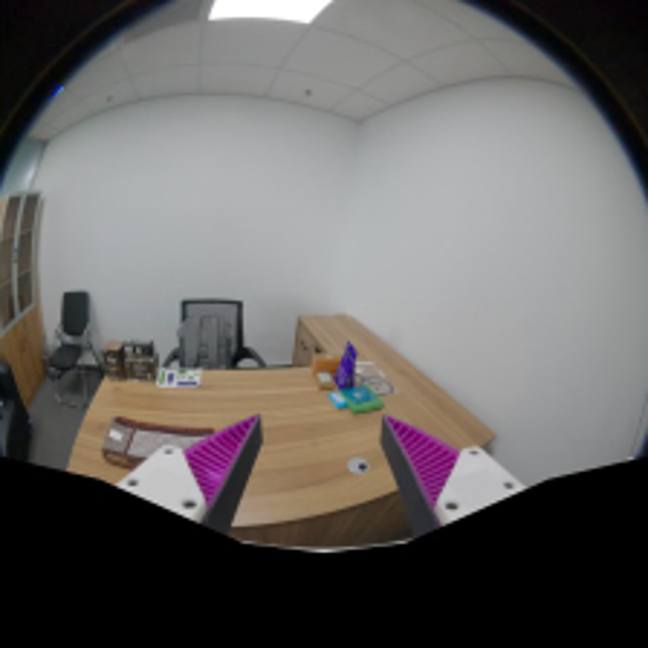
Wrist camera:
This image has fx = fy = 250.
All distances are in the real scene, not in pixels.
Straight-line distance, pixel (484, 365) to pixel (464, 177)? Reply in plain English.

The segment joining pixel (484, 365) and pixel (464, 177) has a length of 971 mm.

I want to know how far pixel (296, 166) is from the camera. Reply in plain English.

Pixel (296, 166) sits 1846 mm from the camera.

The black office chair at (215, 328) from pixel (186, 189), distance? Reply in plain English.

The direct distance between the black office chair at (215, 328) and pixel (186, 189) works out to 1182 mm.

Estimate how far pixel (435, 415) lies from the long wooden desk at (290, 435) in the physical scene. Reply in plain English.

In the real scene, the long wooden desk at (290, 435) and pixel (435, 415) are separated by 620 mm, point to point.

